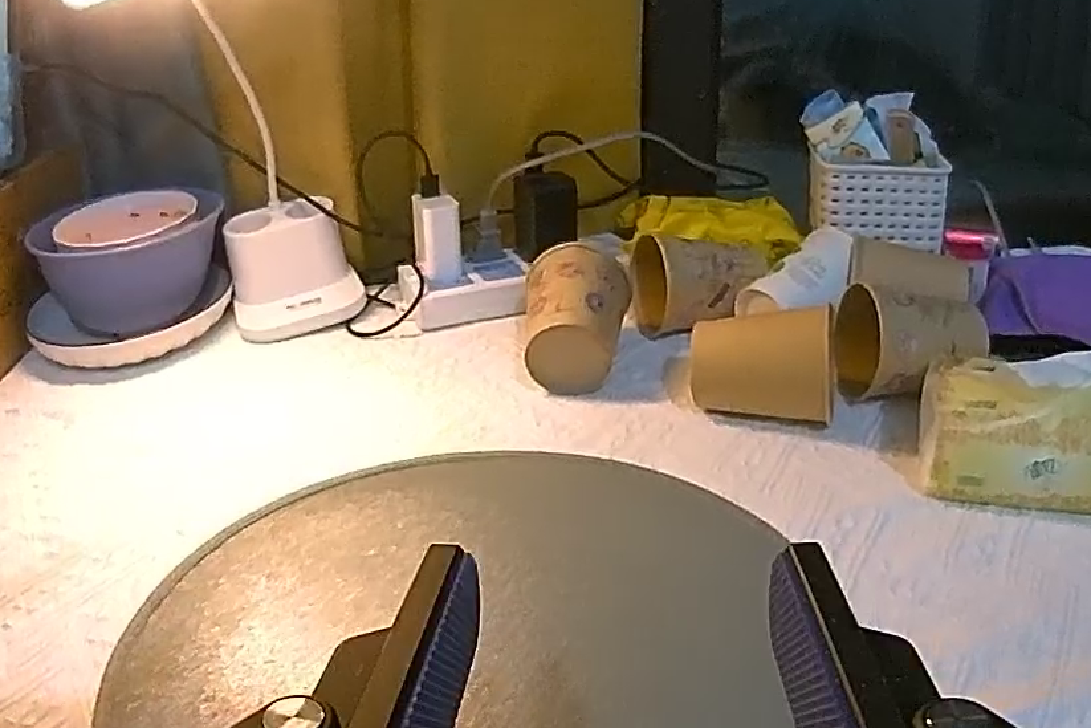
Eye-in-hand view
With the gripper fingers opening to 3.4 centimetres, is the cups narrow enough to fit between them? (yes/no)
no
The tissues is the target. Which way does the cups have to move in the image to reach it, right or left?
right
